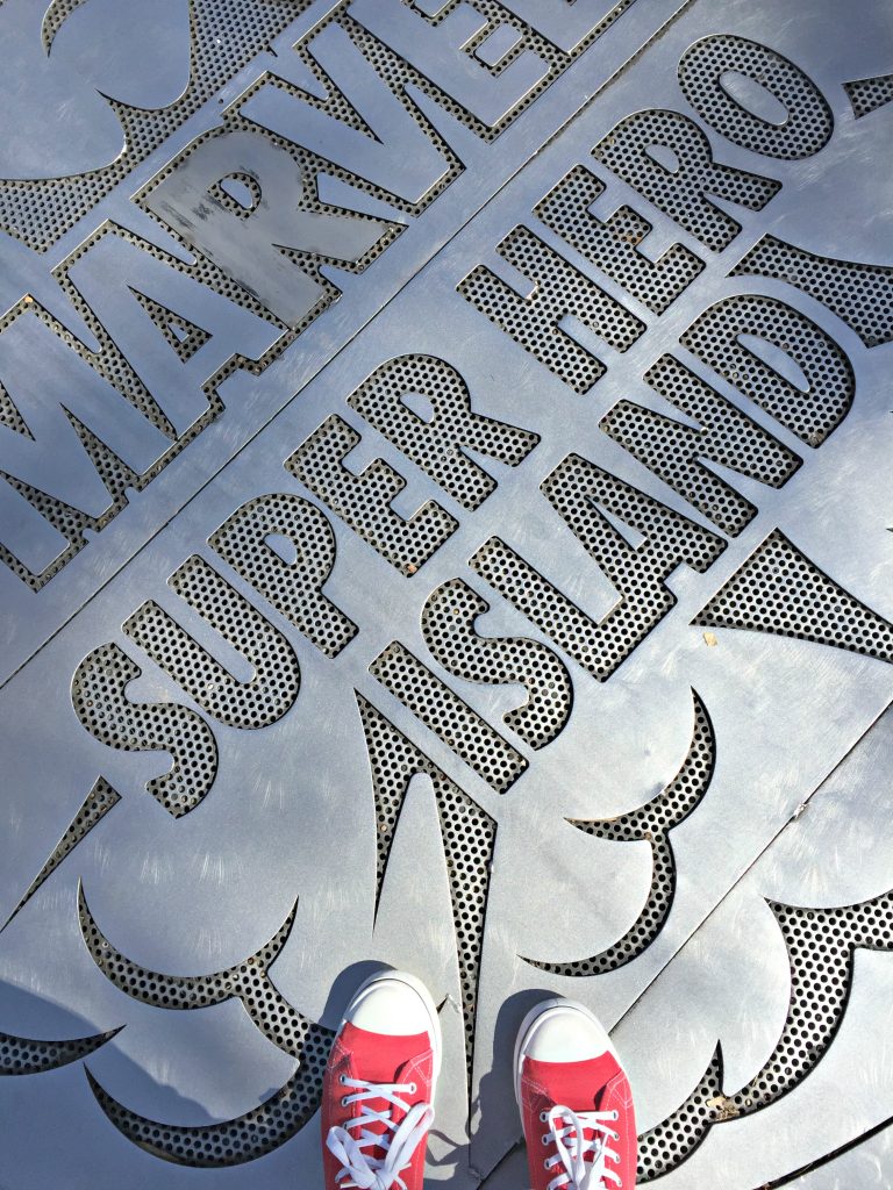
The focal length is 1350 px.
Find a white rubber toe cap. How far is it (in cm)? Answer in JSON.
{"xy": [397, 1008], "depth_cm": 111.7}
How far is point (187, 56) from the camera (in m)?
1.319
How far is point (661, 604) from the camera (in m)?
1.197
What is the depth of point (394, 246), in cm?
127.5
